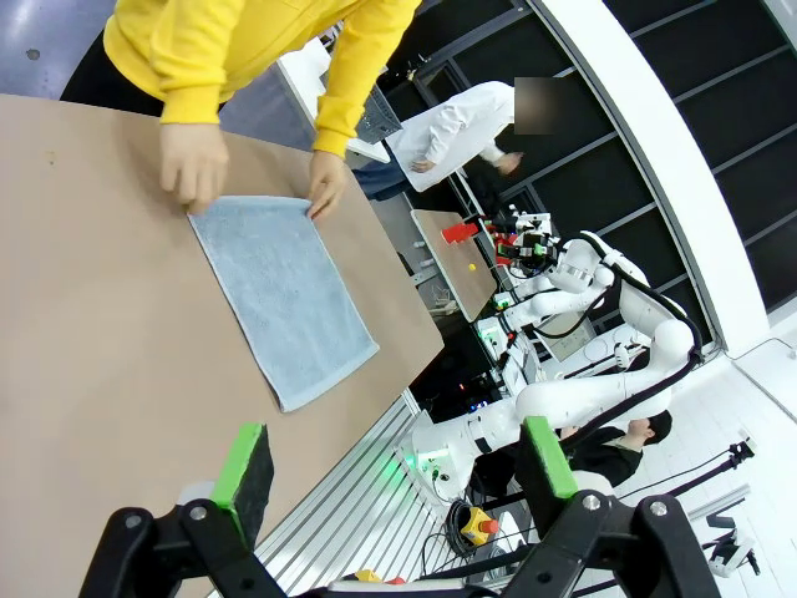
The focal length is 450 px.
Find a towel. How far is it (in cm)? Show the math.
Position in the image: (305, 333)
Edges: (241, 197), (332, 386)
Size in pixels = sqrt((332 - 241)**2 + (386 - 197)**2) = 210 px
Actual size ~ 33.9 cm
Depth = focal length * actual size / size in pixels = 450 * 33.9 / 210 = 72.6 cm
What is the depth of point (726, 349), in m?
3.643
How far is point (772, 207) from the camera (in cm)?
316.6
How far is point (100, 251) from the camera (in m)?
0.412
